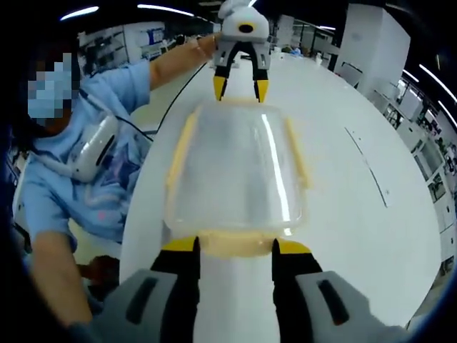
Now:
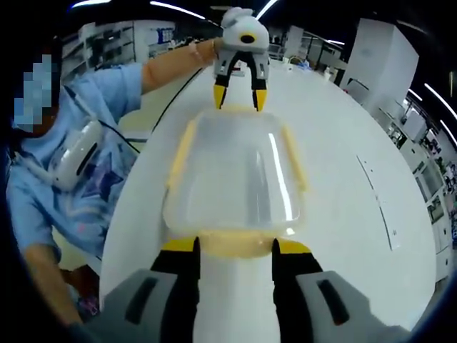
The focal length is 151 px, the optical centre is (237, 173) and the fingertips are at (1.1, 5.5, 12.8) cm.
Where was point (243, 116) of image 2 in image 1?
[244, 108]
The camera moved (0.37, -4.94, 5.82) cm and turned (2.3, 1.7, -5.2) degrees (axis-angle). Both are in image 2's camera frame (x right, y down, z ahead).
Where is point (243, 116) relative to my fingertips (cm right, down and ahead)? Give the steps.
Match in image 1: (244, 108)
Lens distortion: small
Corrected for the turn = (244, 108) rotated by (-2.3, -1.7, 5.2) degrees = (245, 116)
Parallax in x = 245 − 243 = 2 px, too small to triangulate
Depth ≈ 26.7 cm
Right of the camera ≈ 1.1 cm
Down from the camera ≈ -10.6 cm
From the fingertips = (right, down, depth) − fingertips = (1.1, -10.6, 26.7) − (1.1, 5.5, 12.8) = (0.0, -16.1, 13.9) cm
If I closed now, would that point be between the fingertips? no
